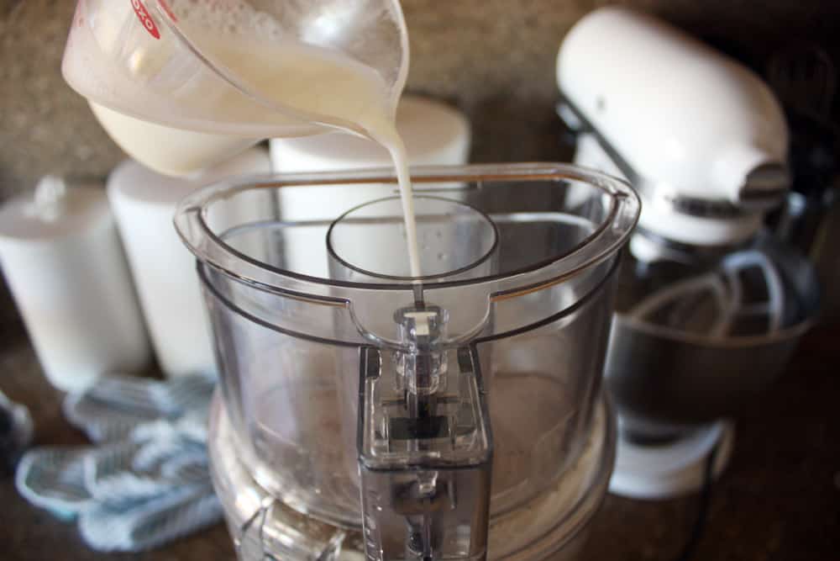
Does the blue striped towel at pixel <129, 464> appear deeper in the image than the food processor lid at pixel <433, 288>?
yes
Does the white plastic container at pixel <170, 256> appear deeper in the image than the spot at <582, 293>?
yes
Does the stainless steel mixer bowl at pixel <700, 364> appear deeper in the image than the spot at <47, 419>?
no
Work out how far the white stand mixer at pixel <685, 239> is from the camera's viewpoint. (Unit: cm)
approximately 73.4 centimetres
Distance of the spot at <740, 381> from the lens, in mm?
approximately 764 millimetres
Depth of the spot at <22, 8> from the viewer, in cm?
approximately 79.1 centimetres
